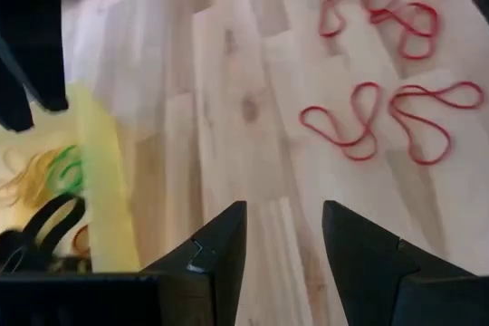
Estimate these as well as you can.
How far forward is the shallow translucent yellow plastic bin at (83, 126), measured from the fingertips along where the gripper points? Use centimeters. 20.7
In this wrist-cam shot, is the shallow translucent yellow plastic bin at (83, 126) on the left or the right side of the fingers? left
